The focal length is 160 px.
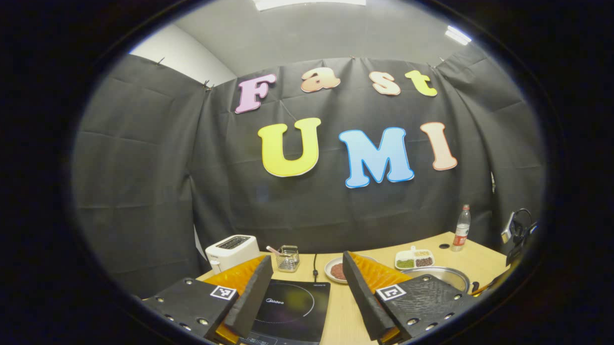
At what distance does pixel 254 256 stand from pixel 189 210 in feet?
1.955

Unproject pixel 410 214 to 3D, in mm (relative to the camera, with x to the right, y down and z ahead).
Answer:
(559, 251, 705)

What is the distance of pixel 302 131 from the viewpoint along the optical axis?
34.20 inches

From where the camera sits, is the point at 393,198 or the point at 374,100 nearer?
the point at 393,198

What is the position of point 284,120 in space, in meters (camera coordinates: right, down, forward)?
(-0.138, -0.358, 0.909)

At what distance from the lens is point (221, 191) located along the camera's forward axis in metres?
0.876

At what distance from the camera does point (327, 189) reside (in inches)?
31.63

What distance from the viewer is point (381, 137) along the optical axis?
802 millimetres

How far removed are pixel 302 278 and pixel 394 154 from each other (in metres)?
0.822

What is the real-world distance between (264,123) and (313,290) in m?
0.983

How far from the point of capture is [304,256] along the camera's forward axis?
741mm

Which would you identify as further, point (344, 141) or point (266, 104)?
point (266, 104)

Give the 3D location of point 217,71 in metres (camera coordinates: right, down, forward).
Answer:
(-1.334, -1.743, 1.635)

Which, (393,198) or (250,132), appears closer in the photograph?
(393,198)

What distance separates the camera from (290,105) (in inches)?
36.43

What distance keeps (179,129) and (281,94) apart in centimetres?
79.3

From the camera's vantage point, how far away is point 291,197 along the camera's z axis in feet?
2.694

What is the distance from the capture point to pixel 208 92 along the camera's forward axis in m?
1.080

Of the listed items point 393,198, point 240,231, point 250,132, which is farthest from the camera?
point 250,132

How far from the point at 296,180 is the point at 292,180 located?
2.1 centimetres

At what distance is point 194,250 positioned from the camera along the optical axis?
0.718 m

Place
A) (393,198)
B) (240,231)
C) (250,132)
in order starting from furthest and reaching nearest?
(250,132)
(240,231)
(393,198)

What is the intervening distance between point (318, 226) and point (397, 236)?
1.469ft
